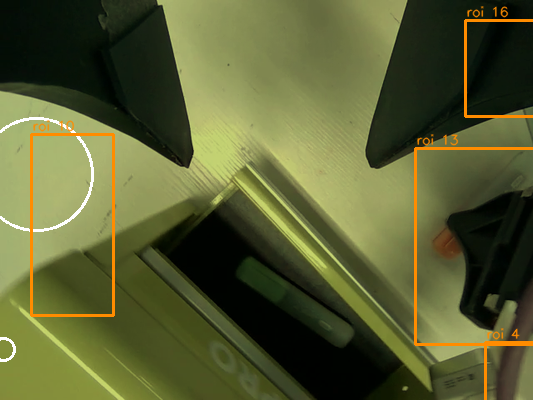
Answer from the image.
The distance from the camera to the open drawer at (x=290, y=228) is 23.0 cm.
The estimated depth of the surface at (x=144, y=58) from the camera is 9.4 cm.
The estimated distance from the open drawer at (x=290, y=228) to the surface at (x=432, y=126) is 14.6 cm.
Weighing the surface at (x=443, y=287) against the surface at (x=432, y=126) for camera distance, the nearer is the surface at (x=432, y=126).
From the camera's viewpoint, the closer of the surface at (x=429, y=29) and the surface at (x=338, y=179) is the surface at (x=429, y=29).
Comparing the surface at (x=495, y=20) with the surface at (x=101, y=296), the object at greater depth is the surface at (x=101, y=296).
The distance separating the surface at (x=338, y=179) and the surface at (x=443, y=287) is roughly 15.0 cm.
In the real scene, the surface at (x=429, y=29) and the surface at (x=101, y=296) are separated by 14.7 cm, point to point.
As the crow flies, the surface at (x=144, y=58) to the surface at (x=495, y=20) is 8.8 cm.
